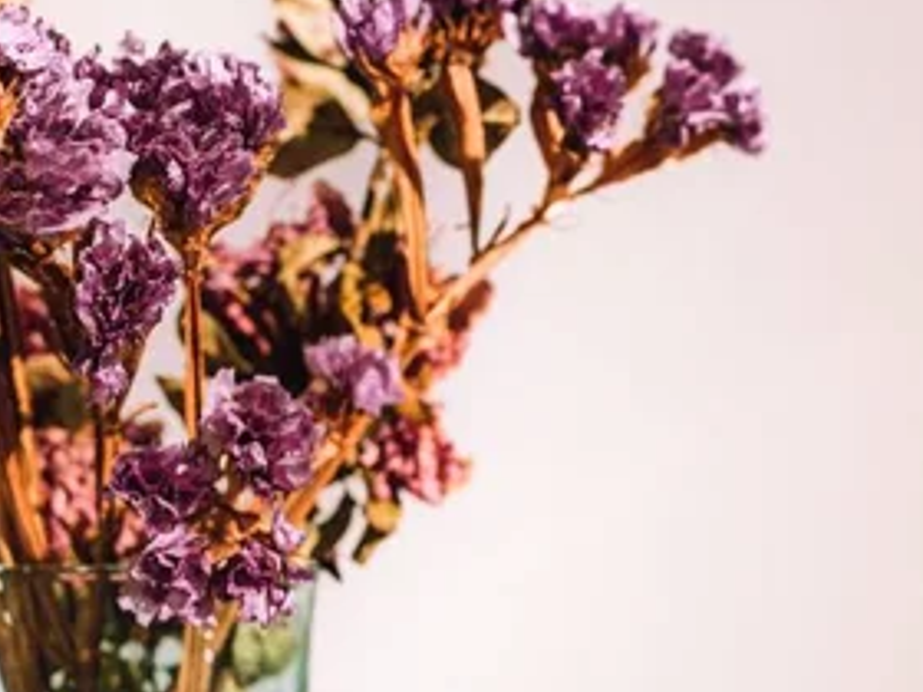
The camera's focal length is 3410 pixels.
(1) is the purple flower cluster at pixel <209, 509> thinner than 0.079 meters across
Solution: Yes
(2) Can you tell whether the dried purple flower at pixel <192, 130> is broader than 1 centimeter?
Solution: Yes
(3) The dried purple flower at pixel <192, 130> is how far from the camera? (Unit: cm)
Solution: 55.5
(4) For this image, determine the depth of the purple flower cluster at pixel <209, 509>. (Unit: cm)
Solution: 56.2
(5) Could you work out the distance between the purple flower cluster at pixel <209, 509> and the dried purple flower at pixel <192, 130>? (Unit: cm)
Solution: 6.2
